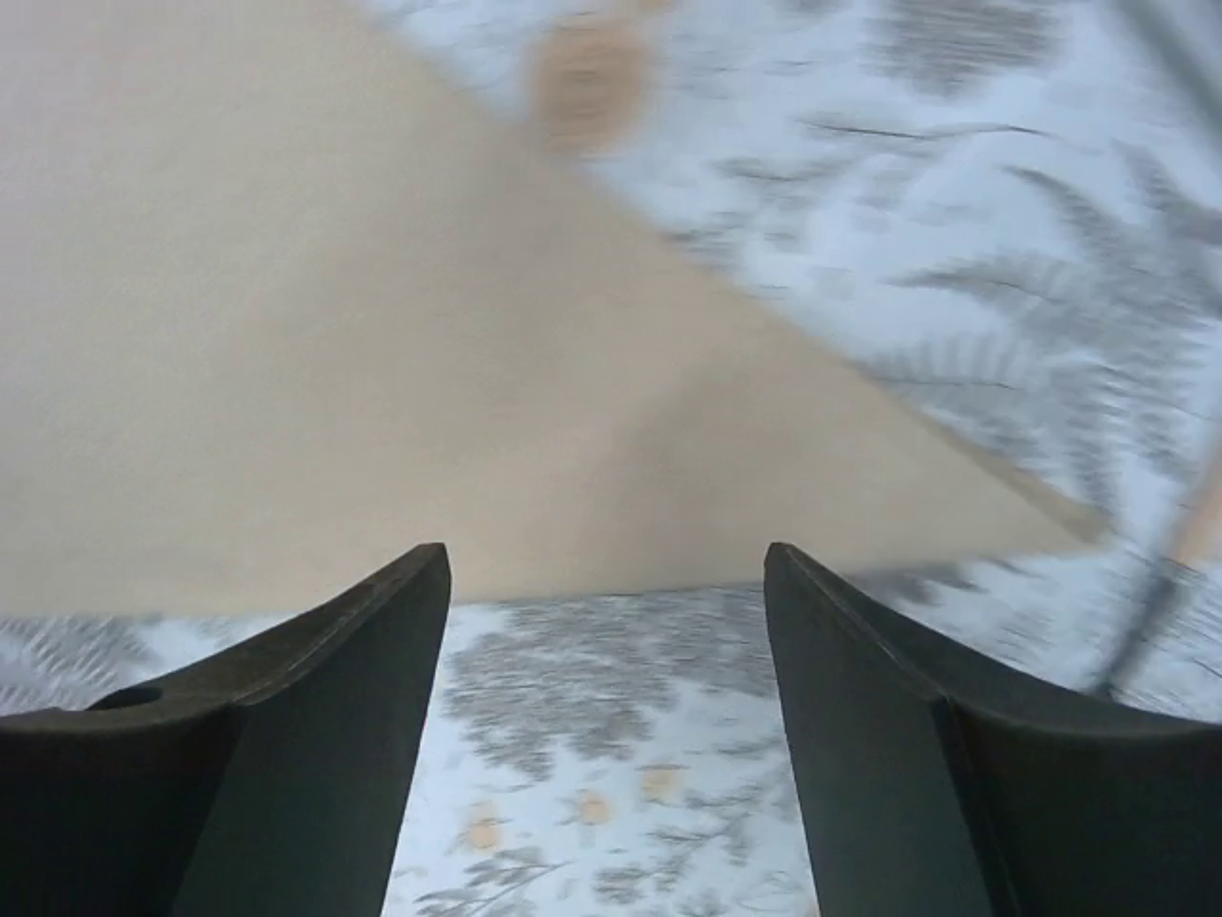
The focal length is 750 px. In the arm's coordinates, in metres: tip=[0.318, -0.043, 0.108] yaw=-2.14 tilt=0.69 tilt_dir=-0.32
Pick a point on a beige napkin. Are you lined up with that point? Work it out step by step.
Beige napkin: pixel (325, 325)
Going straight down, the gripper lands at: (668, 466)
Offset right in the image ~ -0.117 m
Offset up in the image ~ 0.044 m
Image right, in the arm's axes = (cos(yaw), sin(yaw)) = (cos(-2.14), sin(-2.14)) = (-0.539, -0.842)
Image up, in the arm's axes = (-sin(yaw), cos(yaw)) = (0.842, -0.539)
Move = offset right * image right + offset up * image up = -0.117 * (-0.539, -0.842) + 0.044 * (0.842, -0.539) = (0.100, 0.075) m
Target = tip + move = (0.318, -0.043) + (0.100, 0.075) = (0.418, 0.032) m
Length of the move = sqrt(0.100**2 + 0.075**2) = 0.125 m
Lined up (within 0.02 m)? 0.125 >= 0.02, so no
